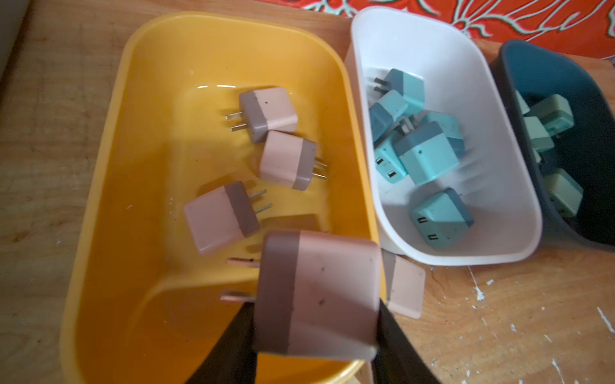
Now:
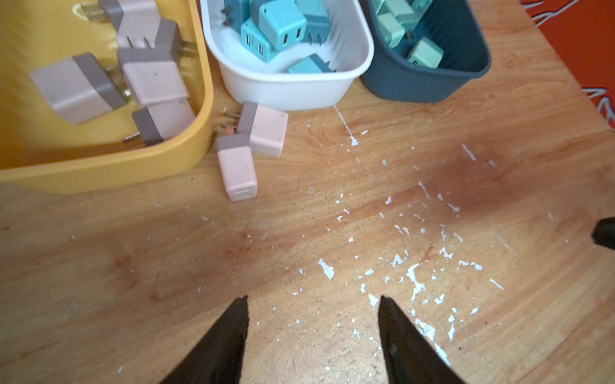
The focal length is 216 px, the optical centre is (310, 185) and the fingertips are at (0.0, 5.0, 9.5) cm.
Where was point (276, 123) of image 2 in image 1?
[414, 285]
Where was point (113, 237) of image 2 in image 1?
out of view
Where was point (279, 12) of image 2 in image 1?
[434, 155]
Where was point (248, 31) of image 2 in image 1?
[385, 157]
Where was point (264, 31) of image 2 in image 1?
[406, 165]
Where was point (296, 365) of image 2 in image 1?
out of view
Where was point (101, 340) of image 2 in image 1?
out of view
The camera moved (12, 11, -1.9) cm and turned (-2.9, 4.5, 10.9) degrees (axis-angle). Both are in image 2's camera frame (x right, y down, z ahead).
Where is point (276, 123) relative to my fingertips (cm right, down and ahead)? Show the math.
Match in image 1: (414, 285)
Lens distortion: small
Without the rotation = (414, 285) rotated by (2.9, -4.5, -10.9) degrees = (407, 250)
Shift in x = 407 - 276 = 131 px
Pixels from centre = 407 - 310 = 97 px
Depth = (focal length * move right - pixels from centre * move ahead) / shift = (216 * 12 - 97 * (-1.9)) / 131 = (2592 - (-184.3)) / 131 = 2776.3 / 131 = 21.2 cm
Right of the camera ~ -3.4 cm
Down from the camera ~ -5.7 cm
From the fingertips = (right, down, depth) - fingertips = (-3.4, -5.7, 21.2) - (0.0, 5.0, 9.5) = (-3.4, -10.7, 11.7) cm
Between the fingers? no
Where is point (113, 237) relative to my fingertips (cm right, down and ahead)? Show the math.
Match in image 1: out of view, so can't triangulate
Estimated depth ~ 17.4 cm
Right of the camera ~ -15.9 cm
Down from the camera ~ 3.9 cm
From the fingertips = (right, down, depth) - fingertips = (-15.9, 3.9, 17.4) - (0.0, 5.0, 9.5) = (-15.9, -1.1, 7.9) cm
Between the fingers? no
